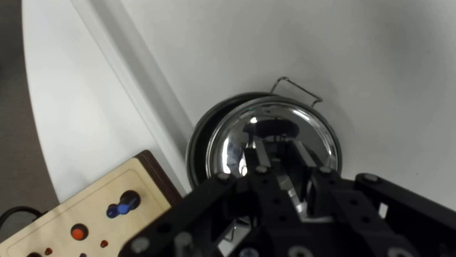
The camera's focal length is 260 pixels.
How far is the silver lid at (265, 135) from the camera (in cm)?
18.2
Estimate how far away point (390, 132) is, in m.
0.22
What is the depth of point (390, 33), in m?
0.20
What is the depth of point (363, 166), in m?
0.22
